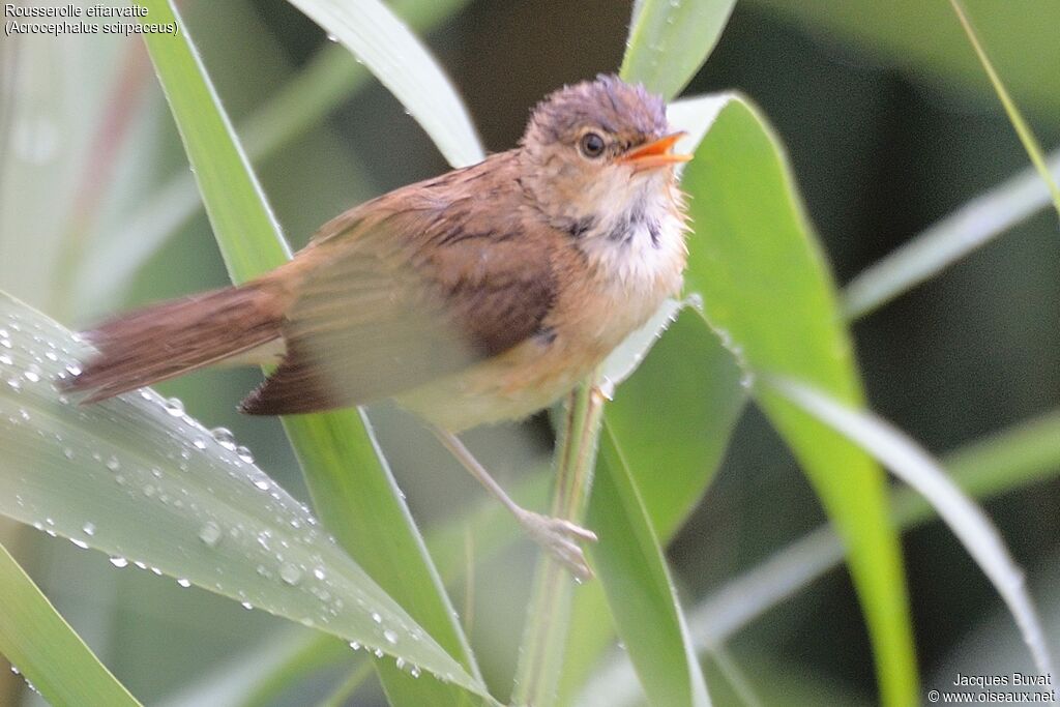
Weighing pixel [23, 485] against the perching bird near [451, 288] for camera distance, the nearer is pixel [23, 485].
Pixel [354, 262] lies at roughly 12 inches from the camera.
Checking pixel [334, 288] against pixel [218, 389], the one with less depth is pixel [334, 288].
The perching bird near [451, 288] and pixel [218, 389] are 3 inches apart.
